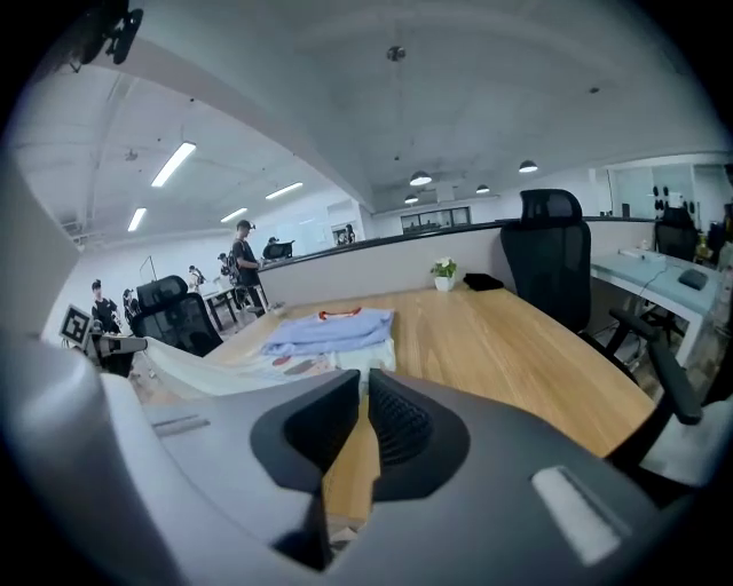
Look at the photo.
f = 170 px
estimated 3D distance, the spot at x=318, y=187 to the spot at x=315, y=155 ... 376.5 centimetres.
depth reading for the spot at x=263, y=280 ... 97.2 centimetres.
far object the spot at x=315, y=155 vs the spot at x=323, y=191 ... The spot at x=323, y=191.
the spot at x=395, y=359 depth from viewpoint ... 38.7 centimetres.
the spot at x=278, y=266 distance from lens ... 92.7 centimetres.
